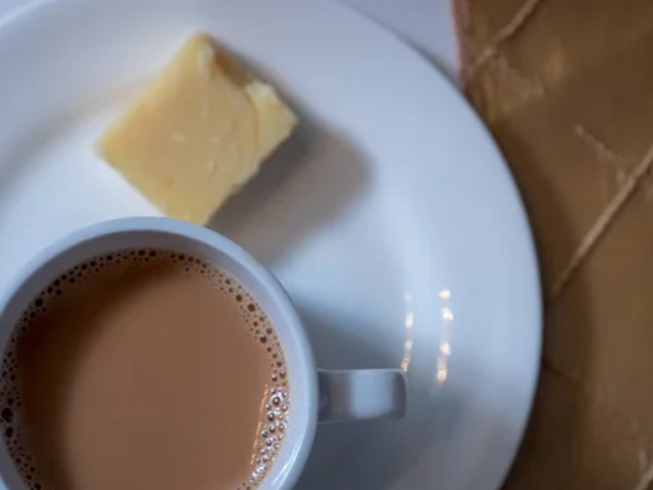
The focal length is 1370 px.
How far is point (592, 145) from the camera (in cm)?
39.6
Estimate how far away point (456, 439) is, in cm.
37.3
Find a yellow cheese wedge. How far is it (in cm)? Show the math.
Position in the image: (196, 132)
Edge pixels: (132, 183), (261, 83)
Apparent size = √((261 − 132)² + (183 − 83)²) = 163 px
Actual size ≈ 4.5 cm
Depth = focal length × actual size ÷ apparent size = 1370 × 4.5 ÷ 163 = 37.8 cm
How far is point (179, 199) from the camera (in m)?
0.375
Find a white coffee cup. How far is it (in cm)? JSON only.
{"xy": [301, 392], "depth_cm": 34.1}
